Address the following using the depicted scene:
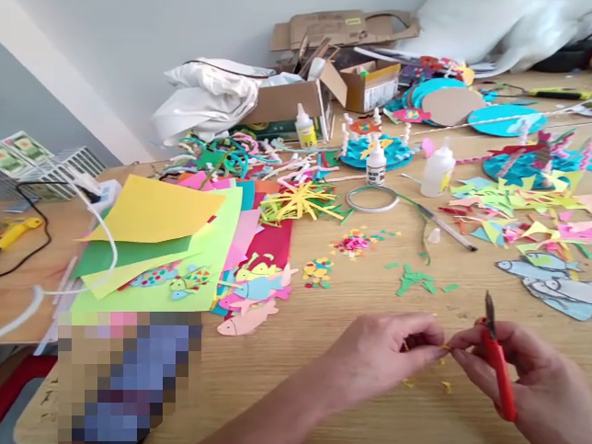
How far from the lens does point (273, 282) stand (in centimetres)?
40.0

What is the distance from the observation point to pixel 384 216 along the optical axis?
46.0 centimetres

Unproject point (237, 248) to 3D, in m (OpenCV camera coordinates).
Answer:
(-0.093, 0.056, 0.462)

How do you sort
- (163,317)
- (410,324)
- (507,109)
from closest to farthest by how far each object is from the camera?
(410,324)
(163,317)
(507,109)

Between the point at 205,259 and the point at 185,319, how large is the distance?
0.118 metres

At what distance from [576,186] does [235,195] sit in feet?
1.824

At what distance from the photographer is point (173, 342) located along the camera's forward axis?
372mm

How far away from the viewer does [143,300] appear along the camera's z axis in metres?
0.407

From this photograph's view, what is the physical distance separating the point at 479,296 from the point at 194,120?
2.176ft

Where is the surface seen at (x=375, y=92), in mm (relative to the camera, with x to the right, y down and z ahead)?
(214, -463, 760)

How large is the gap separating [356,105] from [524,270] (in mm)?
682

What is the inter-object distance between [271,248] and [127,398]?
302 mm

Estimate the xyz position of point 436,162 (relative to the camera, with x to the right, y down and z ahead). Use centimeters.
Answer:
(21.3, -12.0, 42.5)

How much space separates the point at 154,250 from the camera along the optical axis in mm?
499

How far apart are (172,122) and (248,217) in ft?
1.119

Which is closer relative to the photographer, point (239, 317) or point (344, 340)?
point (344, 340)

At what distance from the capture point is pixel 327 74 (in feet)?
2.127

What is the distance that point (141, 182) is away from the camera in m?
0.608

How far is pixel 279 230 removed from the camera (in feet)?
1.570

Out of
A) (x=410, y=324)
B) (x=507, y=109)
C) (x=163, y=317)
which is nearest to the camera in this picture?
(x=410, y=324)

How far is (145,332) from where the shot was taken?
0.366 meters

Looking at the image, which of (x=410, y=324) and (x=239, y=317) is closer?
(x=410, y=324)

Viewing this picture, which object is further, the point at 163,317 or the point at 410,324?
the point at 163,317
